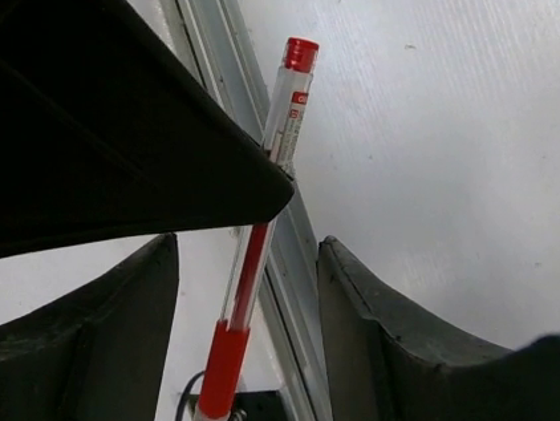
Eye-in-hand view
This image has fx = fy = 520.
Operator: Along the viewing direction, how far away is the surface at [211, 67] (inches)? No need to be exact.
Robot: 16 inches
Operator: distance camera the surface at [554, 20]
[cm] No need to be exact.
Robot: 27 centimetres
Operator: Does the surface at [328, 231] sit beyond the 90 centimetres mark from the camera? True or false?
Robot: False
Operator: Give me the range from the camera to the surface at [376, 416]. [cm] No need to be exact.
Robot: 7 centimetres
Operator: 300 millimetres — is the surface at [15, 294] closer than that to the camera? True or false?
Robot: False
